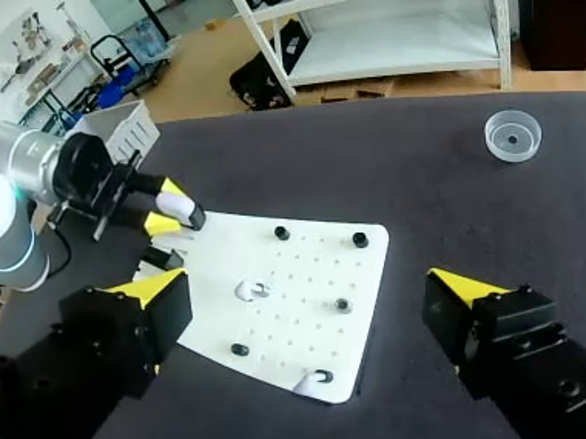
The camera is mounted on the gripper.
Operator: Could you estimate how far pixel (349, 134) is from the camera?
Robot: Around 37.3 cm.
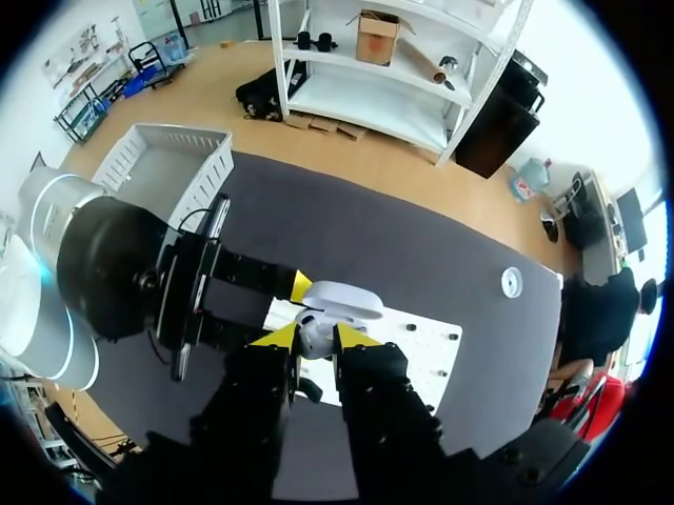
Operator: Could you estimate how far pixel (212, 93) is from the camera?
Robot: Around 157.5 cm.
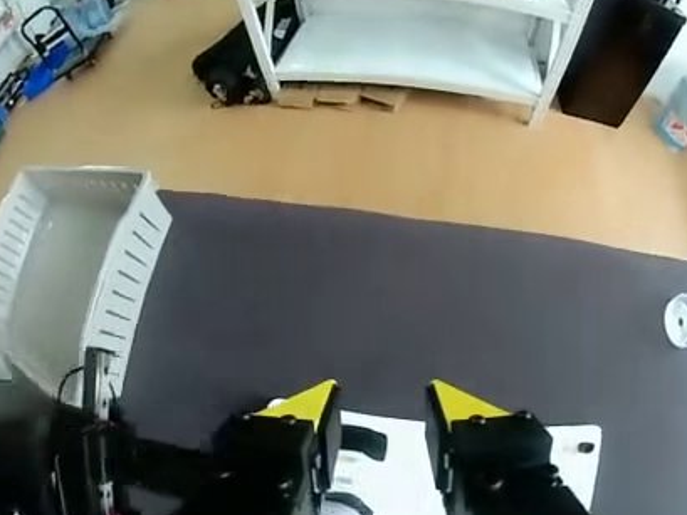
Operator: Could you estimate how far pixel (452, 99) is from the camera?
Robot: Around 136.2 cm.
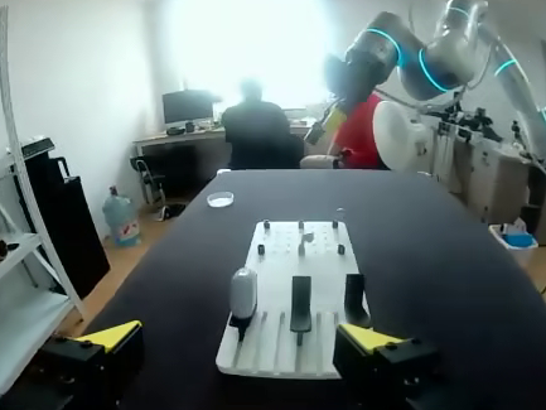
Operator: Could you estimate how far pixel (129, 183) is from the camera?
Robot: Around 232.6 cm.
